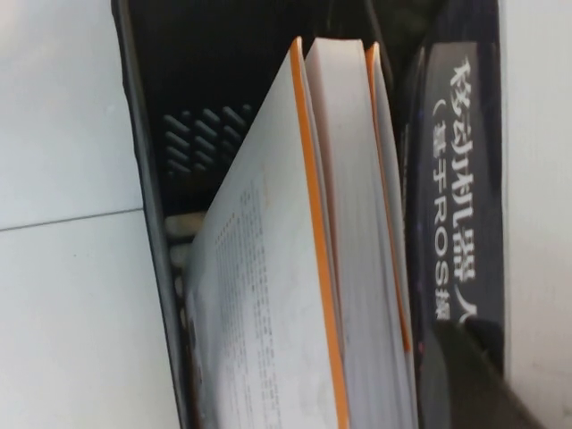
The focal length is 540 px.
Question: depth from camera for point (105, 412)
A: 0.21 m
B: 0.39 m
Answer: B: 0.39 m

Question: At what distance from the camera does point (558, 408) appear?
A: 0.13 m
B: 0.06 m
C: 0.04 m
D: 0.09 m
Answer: D: 0.09 m

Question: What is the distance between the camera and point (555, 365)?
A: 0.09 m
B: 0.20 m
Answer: A: 0.09 m

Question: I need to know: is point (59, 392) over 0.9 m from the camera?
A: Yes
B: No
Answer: B: No

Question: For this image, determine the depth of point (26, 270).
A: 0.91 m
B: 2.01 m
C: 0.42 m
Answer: C: 0.42 m

